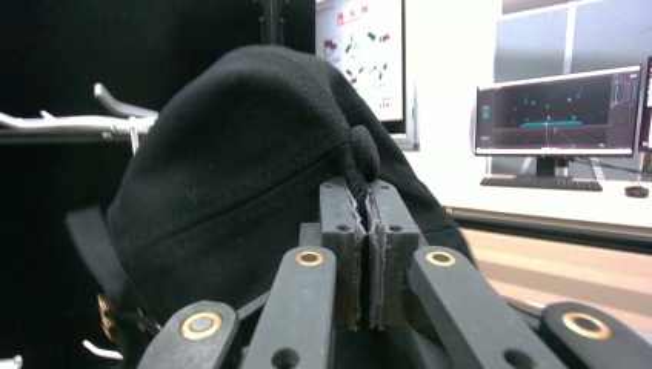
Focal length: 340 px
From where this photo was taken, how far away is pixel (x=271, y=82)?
The camera is 129 mm from pixel (x=271, y=82).
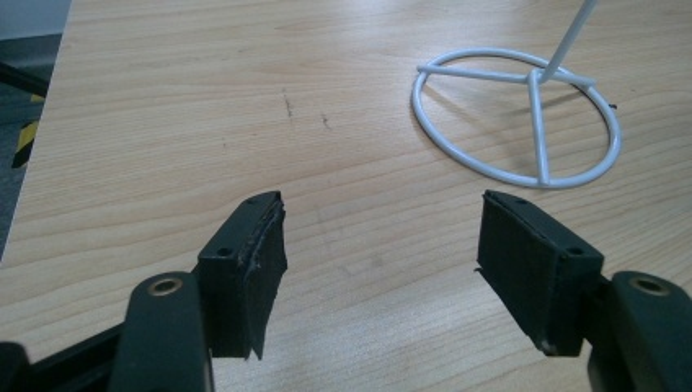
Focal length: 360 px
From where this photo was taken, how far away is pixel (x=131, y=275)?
The camera is 162 mm from pixel (x=131, y=275).
